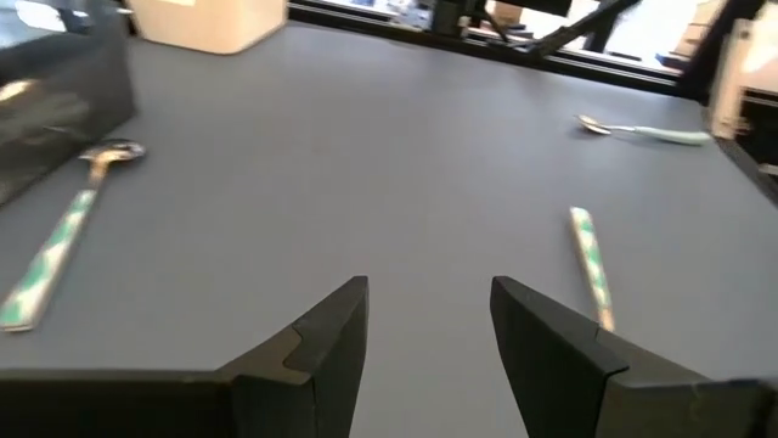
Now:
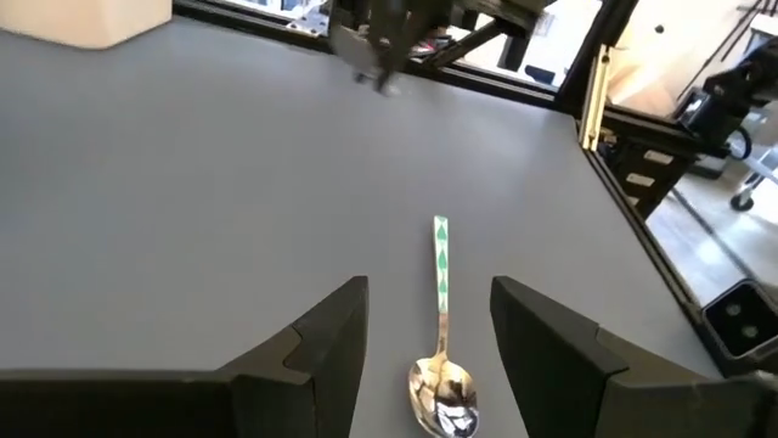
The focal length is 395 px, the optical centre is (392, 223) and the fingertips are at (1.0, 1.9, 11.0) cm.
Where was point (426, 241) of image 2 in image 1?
[565, 234]
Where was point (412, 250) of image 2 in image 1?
[552, 245]
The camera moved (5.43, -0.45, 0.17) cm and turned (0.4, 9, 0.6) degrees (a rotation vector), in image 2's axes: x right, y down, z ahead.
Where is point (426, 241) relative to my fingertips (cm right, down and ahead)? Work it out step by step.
Same point in image 1: (565, 234)
Lens distortion: small
Without the rotation = (565, 234) rotated by (-0.4, -9, -0.6) degrees = (495, 235)
Parallax in x = 495 - 426 = 69 px
Pixels from centre = 495 - 392 = 103 px
Depth = (focal length * move right - pixels from centre * move ahead) / parallax = (395 * 5.43 - 103 * 0.17) / 69 = (2144.85 - 17.51) / 69 = 2127.34 / 69 = 30.8 cm
Right of the camera = (x - centre x) * depth / focal length = (426 - 392) * 30.8 / 395 = 2.7 cm
Down from the camera = (y - centre y) * depth / focal length = (241 - 223) * 30.8 / 395 = 1.4 cm
Offset = (right, down, depth) - fingertips = (2.7, 1.4, 30.8) - (1.0, 1.9, 11.0) = (1.7, -0.5, 19.8) cm
Between the fingers? no
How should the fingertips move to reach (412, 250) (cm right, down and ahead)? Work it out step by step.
Same point in image 1: (552, 245)
Lens distortion: small
Without the rotation = (552, 245) rotated by (-0.4, -9, -0.6) degrees = (484, 245)
Parallax in x = 484 - 412 = 72 px
Pixels from centre = 484 - 392 = 92 px
Depth = (focal length * move right - pixels from centre * move ahead) / parallax = (395 * 5.43 - 92 * 0.17) / 72 = (2144.85 - 15.64) / 72 = 2129.21 / 72 = 29.6 cm
Right of the camera = (x - centre x) * depth / focal length = (412 - 392) * 29.6 / 395 = 1.5 cm
Down from the camera = (y - centre y) * depth / focal length = (250 - 223) * 29.6 / 395 = 2.0 cm
Offset = (right, down, depth) - fingertips = (1.5, 2.0, 29.6) - (1.0, 1.9, 11.0) = (0.5, 0.1, 18.6) cm
Between the fingers? no
